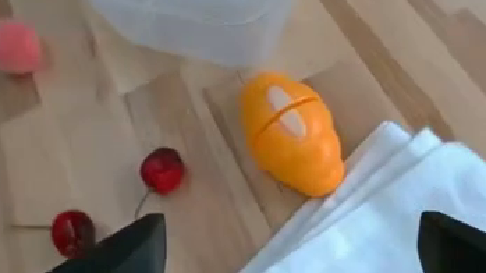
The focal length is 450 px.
Moving the red cherry @ (160,172) the least distance sideways to touch a side border, which border, left or right, would it touch?
left
If you kept only the pixel columns with index below width / 2, would the red cherry @ (160,172) still be visible?
yes
Reading the picture as a north-up map, is the orange toy fruit @ (284,113) further south than the red cherry @ (160,172)?
no
